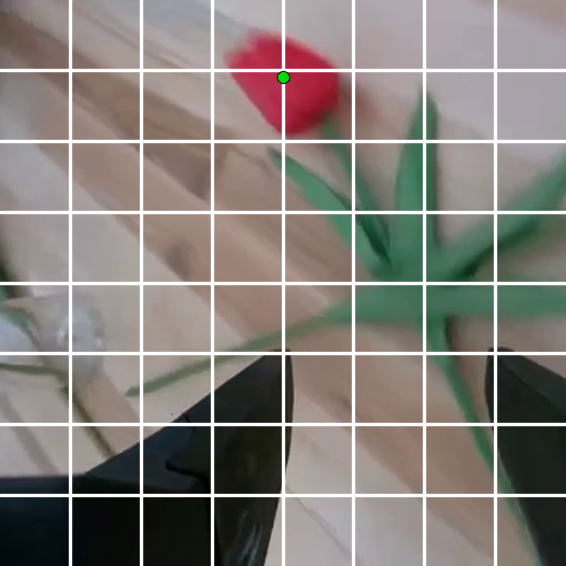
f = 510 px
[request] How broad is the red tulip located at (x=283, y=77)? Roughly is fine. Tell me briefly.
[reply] The physical width of the red tulip located at (x=283, y=77) comes out to 46 mm.
